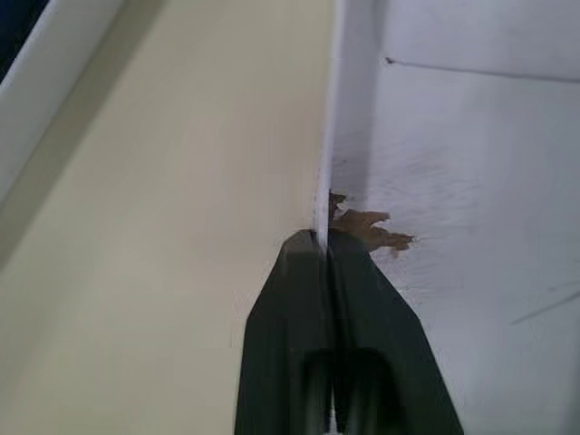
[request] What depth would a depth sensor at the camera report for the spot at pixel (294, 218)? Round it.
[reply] 5 in
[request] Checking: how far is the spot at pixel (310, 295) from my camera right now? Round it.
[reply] 3 in
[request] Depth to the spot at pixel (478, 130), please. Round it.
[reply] 4 in
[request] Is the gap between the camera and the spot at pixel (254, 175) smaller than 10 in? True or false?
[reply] true
